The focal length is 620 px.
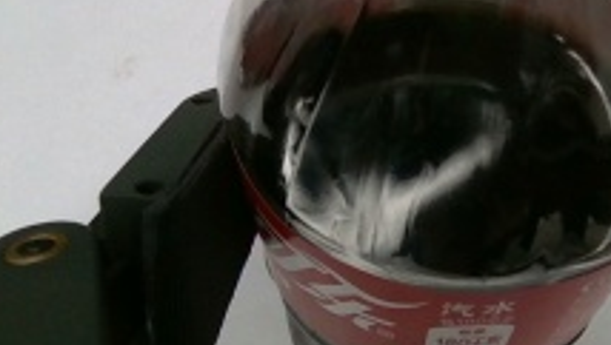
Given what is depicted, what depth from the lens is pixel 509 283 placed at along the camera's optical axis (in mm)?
65

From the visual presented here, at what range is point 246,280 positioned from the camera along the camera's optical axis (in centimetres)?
20.4

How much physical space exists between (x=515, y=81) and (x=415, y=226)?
0.061 feet

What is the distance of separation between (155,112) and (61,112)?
35 mm

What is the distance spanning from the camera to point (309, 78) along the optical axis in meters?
0.070

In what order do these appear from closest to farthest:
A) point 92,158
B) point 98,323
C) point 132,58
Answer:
point 98,323
point 92,158
point 132,58

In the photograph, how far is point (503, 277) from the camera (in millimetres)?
65

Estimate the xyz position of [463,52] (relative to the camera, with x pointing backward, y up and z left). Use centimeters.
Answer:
(-6.2, 1.2, -1.6)

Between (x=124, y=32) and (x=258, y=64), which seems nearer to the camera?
(x=258, y=64)

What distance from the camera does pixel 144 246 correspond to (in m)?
0.074

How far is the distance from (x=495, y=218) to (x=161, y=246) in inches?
1.45

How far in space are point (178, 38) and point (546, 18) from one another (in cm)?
21.9

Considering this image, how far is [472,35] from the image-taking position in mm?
61

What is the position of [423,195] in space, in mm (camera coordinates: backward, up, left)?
(-66, -2, -13)

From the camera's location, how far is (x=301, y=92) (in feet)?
0.232

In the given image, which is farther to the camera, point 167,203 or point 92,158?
point 92,158

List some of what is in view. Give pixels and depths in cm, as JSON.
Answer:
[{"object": "cola bottle", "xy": [461, 149], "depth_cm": 6.4}]

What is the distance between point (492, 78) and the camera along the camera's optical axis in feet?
0.201
